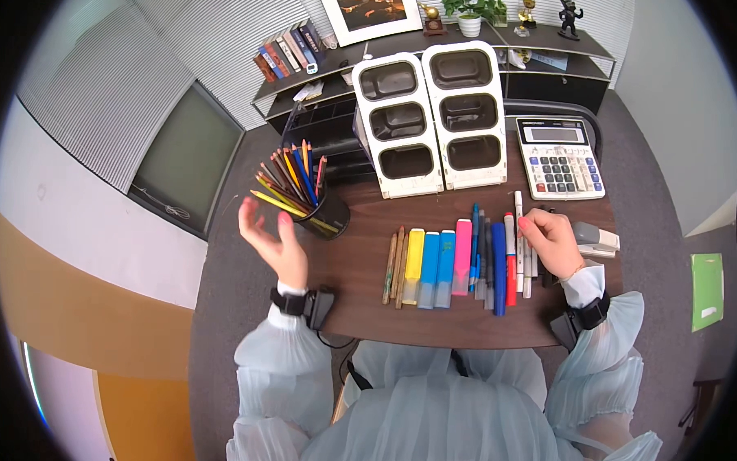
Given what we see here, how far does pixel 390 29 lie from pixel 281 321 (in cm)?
145.2

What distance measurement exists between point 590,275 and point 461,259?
19.4 cm

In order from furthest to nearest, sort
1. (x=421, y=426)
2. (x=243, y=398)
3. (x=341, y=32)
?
(x=341, y=32)
(x=243, y=398)
(x=421, y=426)

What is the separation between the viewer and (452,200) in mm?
402

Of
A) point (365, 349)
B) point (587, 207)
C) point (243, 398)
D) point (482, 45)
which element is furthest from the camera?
point (365, 349)

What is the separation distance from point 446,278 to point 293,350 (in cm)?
24.5

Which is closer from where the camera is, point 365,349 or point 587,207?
point 587,207

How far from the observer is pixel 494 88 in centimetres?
27.0

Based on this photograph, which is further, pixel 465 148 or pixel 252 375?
pixel 465 148

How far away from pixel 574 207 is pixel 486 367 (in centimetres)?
36.1

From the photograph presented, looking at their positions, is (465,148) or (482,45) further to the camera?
(465,148)

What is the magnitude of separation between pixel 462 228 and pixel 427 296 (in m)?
0.118

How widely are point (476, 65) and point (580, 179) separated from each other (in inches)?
10.43

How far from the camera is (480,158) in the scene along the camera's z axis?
14.40 inches

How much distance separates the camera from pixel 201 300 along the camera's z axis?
1.428m

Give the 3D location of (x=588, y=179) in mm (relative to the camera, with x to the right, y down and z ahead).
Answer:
(383, -88, 303)

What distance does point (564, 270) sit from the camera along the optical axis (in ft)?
0.758

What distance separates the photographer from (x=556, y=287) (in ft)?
0.968

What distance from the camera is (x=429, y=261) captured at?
370 mm

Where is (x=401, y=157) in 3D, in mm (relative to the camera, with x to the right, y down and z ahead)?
(65, -144, 476)

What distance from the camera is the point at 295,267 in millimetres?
325

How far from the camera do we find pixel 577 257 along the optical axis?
0.225 metres

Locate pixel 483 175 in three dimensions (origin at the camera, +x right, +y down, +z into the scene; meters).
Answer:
(0.184, -0.088, 0.365)
